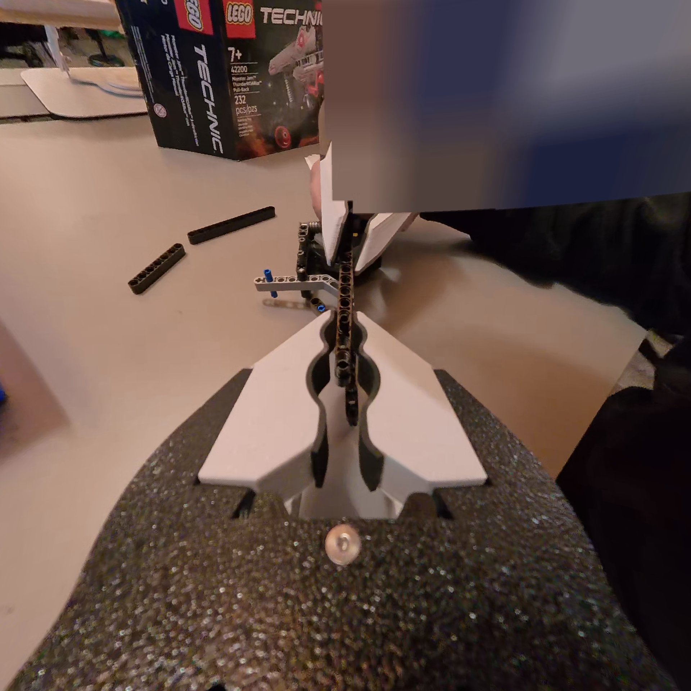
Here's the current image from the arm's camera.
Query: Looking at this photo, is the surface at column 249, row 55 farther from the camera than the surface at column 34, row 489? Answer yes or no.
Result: yes
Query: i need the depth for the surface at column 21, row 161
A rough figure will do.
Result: 28cm
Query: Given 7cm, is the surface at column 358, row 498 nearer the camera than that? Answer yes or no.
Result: no
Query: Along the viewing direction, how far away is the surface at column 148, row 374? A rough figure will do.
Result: 18cm
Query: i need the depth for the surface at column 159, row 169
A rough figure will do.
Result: 31cm
